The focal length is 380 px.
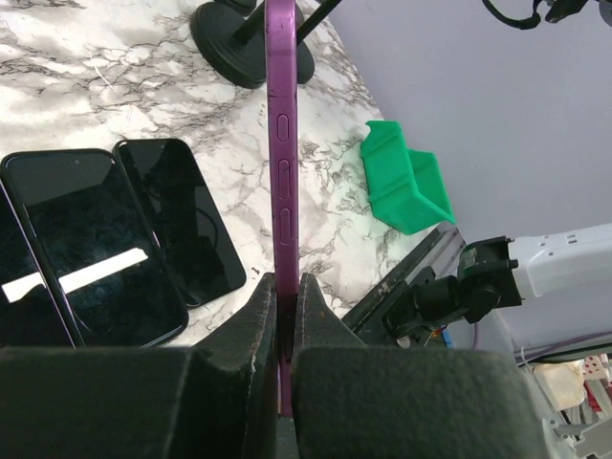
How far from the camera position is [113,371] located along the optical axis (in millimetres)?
32

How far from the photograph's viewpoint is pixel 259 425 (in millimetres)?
70

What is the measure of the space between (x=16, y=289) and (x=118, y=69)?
22.0 cm

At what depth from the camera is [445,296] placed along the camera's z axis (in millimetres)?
497

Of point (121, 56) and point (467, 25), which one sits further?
point (467, 25)

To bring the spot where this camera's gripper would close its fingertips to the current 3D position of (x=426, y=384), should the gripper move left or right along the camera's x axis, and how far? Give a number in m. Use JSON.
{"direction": "right", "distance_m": 0.017}

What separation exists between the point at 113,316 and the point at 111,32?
0.270m

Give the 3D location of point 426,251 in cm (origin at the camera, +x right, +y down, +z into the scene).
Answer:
(20.8, 3.1, 66.1)

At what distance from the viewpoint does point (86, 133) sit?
0.948 ft

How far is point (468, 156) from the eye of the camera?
739 mm

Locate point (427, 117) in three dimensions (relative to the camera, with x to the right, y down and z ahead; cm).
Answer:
(24.1, -23.7, 75.8)

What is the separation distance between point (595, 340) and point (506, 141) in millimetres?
401

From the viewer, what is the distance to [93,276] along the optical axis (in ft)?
0.791

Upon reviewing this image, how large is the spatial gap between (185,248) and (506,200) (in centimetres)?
64.7

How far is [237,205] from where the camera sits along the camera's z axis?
1.230 feet

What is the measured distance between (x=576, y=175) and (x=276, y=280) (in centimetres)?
72.9

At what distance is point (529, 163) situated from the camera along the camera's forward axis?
68.6 centimetres

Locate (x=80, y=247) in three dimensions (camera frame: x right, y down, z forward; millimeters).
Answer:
(-149, 8, 243)

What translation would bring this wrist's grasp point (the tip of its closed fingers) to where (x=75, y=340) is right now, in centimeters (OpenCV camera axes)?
(-13.3, 4.5, 7.2)

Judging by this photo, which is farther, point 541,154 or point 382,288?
point 541,154

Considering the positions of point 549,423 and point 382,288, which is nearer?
point 382,288

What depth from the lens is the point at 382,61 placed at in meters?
0.774

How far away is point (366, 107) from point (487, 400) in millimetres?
752

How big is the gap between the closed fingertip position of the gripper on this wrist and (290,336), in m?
0.036

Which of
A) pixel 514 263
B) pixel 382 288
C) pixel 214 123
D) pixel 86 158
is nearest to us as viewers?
pixel 86 158

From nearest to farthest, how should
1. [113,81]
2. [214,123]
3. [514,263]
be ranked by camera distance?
[113,81], [214,123], [514,263]

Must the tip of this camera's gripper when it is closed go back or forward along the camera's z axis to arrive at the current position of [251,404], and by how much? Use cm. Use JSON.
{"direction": "back", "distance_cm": 8.8}
